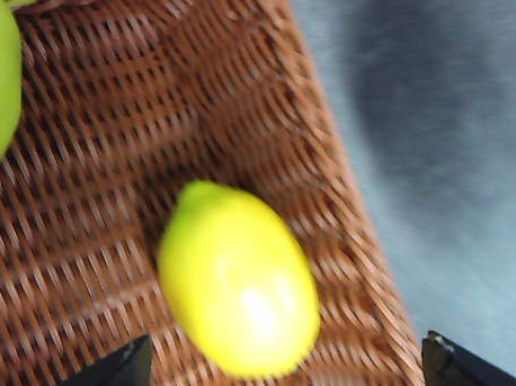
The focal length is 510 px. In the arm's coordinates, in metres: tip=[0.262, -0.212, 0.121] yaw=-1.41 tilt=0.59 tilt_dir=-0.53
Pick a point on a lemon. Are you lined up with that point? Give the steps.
Lemon: at (238, 281)
Spot straight below the gripper: (230, 334)
Error right in the image ≈ 0.001 m
Error up in the image ≈ 0.018 m
Image right, in the arm's axes = (cos(yaw), sin(yaw)) = (cos(-1.41), sin(-1.41)) = (0.160, -0.987)
Image up, in the arm's axes = (-sin(yaw), cos(yaw)) = (0.987, 0.160)
Move = error right * image right + error up * image up = 0.001 * (0.160, -0.987) + 0.018 * (0.987, 0.160) = (0.018, 0.002) m
Goal = tip + move = (0.262, -0.212) + (0.018, 0.002) = (0.280, -0.210) m
Distance to move = sqrt(0.018^2 + 0.002^2) = 0.018 m
Lined up (within 0.02 m)? 0.018 < 0.02, so yes
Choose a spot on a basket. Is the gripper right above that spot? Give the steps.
Basket: at (90, 202)
Spot straight below the gripper: (230, 334)
Error right in the image ≈ -0.046 m
Error up in the image ≈ 0.052 m
Image right, in the arm's axes = (cos(yaw), sin(yaw)) = (cos(-1.41), sin(-1.41)) = (0.160, -0.987)
Image up, in the arm's axes = (-sin(yaw), cos(yaw)) = (0.987, 0.160)
Move = error right * image right + error up * image up = -0.046 * (0.160, -0.987) + 0.052 * (0.987, 0.160) = (0.044, 0.054) m
Goal = tip + move = (0.262, -0.212) + (0.044, 0.054) = (0.306, -0.158) m
Distance to move = sqrt(0.044^2 + 0.054^2) = 0.070 m
Lined up (within 0.02 m)? 0.070 >= 0.02, so no
